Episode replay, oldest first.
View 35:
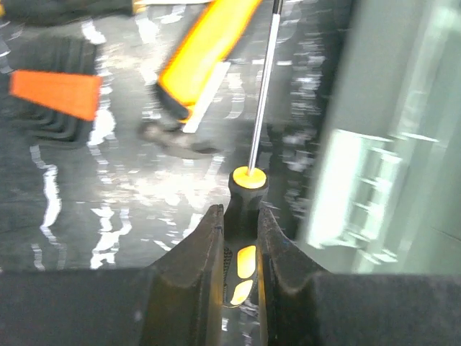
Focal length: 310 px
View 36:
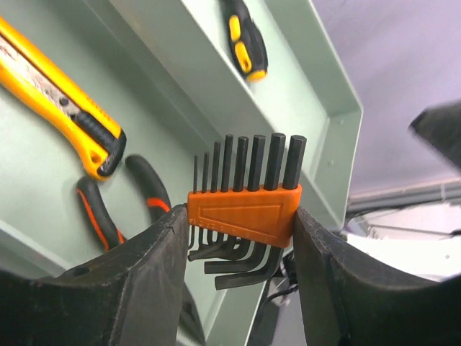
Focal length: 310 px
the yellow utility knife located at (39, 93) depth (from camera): 18.9 centimetres
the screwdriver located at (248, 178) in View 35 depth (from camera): 13.1 centimetres
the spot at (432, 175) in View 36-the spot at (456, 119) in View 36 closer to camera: The spot at (456, 119) in View 36
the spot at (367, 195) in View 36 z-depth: 75.1 centimetres
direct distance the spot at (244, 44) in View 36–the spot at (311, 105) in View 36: 13.7 centimetres
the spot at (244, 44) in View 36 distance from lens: 23.9 centimetres
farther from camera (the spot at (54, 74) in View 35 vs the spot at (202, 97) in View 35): The spot at (202, 97) in View 35
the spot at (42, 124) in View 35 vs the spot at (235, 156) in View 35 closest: The spot at (42, 124) in View 35
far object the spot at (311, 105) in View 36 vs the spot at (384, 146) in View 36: The spot at (384, 146) in View 36
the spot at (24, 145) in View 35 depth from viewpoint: 22.3 centimetres
